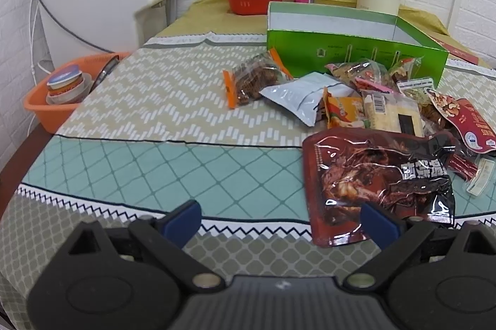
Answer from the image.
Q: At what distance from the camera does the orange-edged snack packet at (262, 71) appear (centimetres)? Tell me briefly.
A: The distance between the lens and the orange-edged snack packet at (262, 71) is 29.7 cm.
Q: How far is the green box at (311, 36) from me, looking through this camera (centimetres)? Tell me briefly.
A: The distance between the lens and the green box at (311, 36) is 32.5 cm.
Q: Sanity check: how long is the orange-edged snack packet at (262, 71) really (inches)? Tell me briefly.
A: The longest measurement of the orange-edged snack packet at (262, 71) is around 3.0 in.
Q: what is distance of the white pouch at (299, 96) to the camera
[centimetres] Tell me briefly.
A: The white pouch at (299, 96) appears at a camera distance of 28.2 cm.
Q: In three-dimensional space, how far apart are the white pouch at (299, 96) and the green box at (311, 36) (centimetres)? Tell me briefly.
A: distance from the white pouch at (299, 96) to the green box at (311, 36) is roughly 10.1 cm
